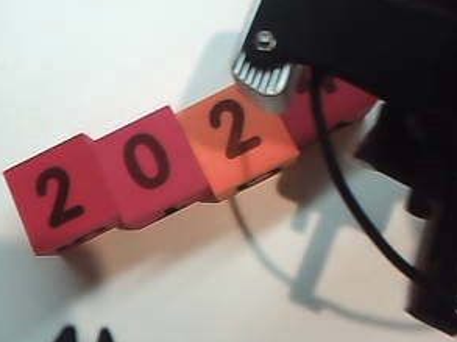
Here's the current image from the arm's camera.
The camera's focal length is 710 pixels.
If the red block at (58,188) slid into the pinkish-red block at (347,102), which way would the pinkish-red block at (347,102) get knocked from the camera's view, left or right? right
With the camera turned upside down around its lens axis, which side of the pinkish-red block at (347,102) would the red block at (58,188) be on, right or left? right
